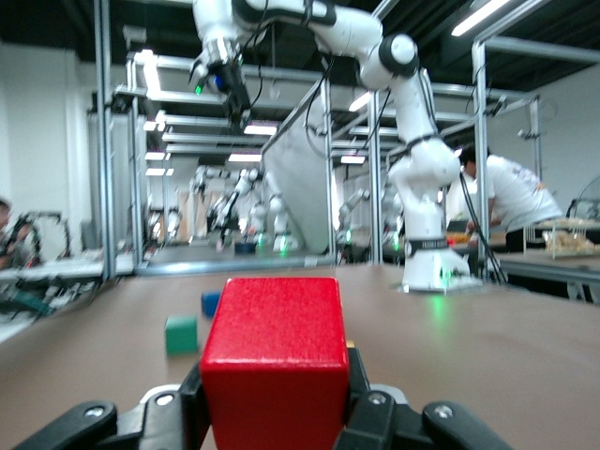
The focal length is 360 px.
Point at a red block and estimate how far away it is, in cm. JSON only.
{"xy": [276, 372], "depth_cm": 10.9}
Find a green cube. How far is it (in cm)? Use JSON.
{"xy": [180, 328], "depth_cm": 59.5}
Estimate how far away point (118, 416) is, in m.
0.114
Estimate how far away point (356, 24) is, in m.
1.012
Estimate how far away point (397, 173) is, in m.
1.091
